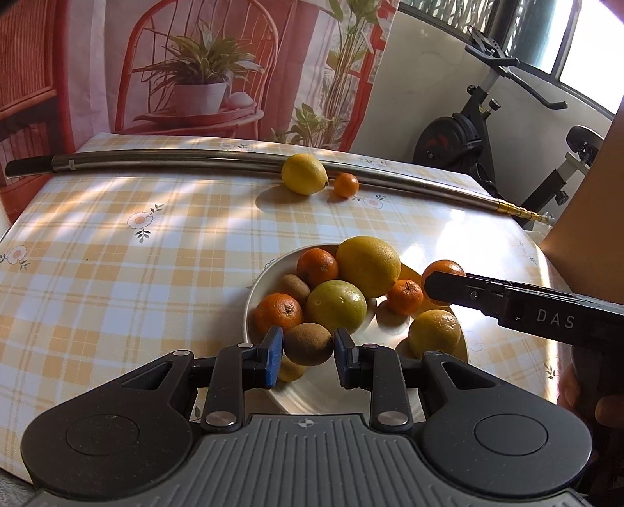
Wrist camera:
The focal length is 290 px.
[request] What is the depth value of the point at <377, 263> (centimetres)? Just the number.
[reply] 25.1
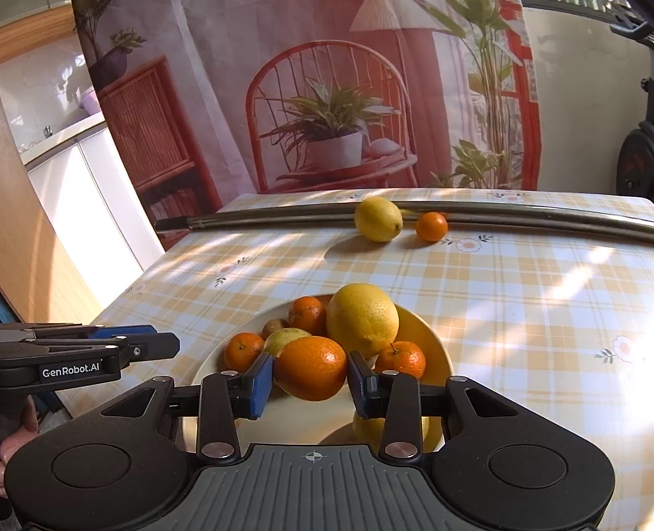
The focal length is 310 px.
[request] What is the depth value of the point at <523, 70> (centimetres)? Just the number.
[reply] 68.5
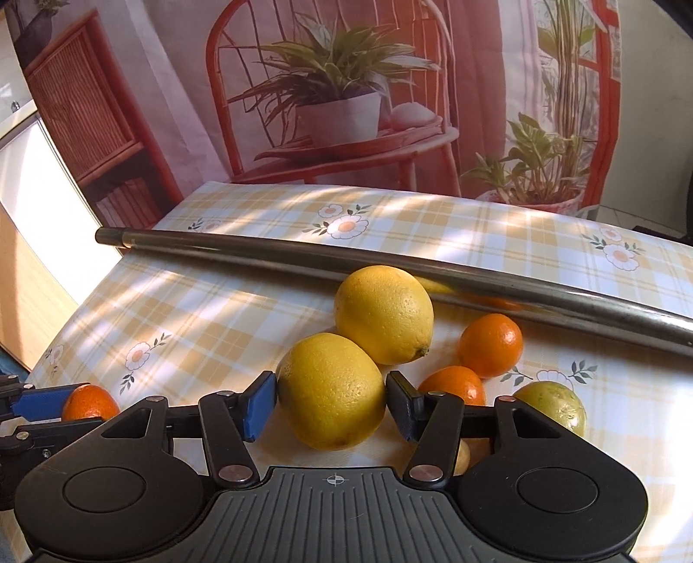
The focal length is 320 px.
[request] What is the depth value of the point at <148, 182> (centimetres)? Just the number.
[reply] 50.4
